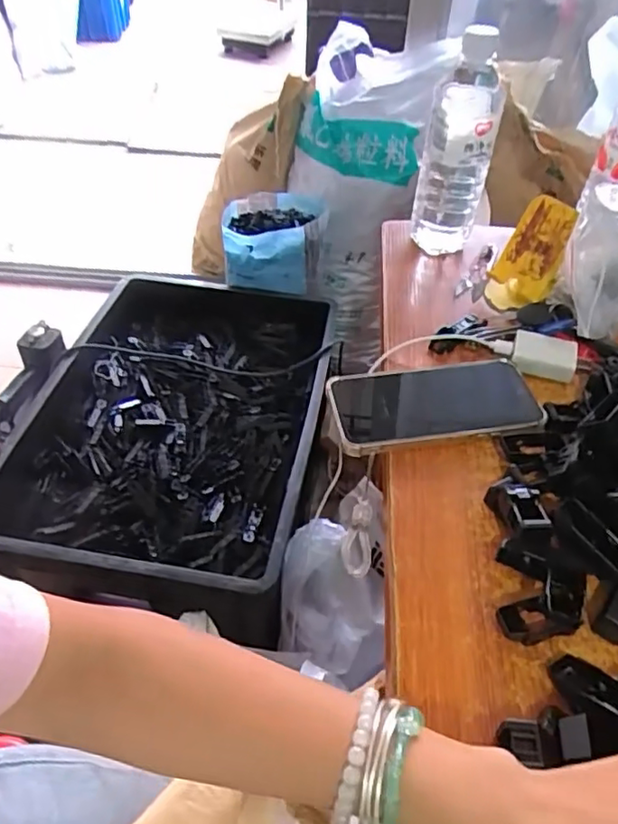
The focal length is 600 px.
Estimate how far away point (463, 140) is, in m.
0.572
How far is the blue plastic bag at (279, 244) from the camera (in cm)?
115.7
